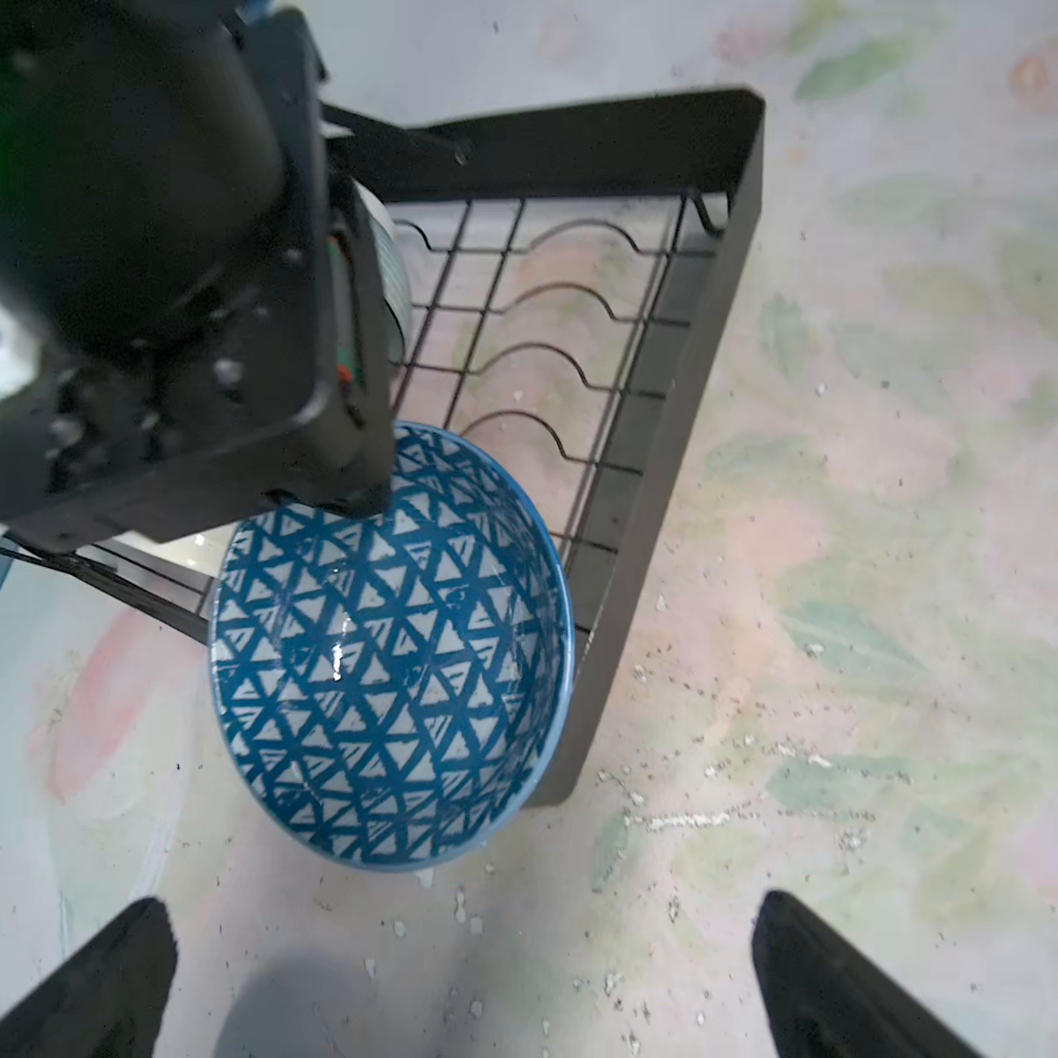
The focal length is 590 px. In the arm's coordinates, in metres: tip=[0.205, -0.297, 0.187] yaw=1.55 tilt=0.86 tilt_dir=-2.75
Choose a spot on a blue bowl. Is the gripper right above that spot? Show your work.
Blue bowl: at (393, 626)
Going straight down, the gripper lands at: (638, 814)
Gap right in the image ≈ -0.055 m
Gap up in the image ≈ 0.060 m
Image right, in the arm's axes = (cos(yaw), sin(yaw)) = (cos(1.55), sin(1.55)) = (0.021, 1.000)
Image up, in the arm's axes = (-sin(yaw), cos(yaw)) = (-1.000, 0.021)
Move = gap right * image right + gap up * image up = -0.055 * (0.021, 1.000) + 0.060 * (-1.000, 0.021) = (-0.061, -0.054) m
Target = tip + move = (0.205, -0.297) + (-0.061, -0.054) = (0.144, -0.351) m
Length of the move = sqrt((-0.061)^2 + (-0.054)^2) = 0.081 m
Lined up (within 0.02 m)? 0.081 >= 0.02, so no
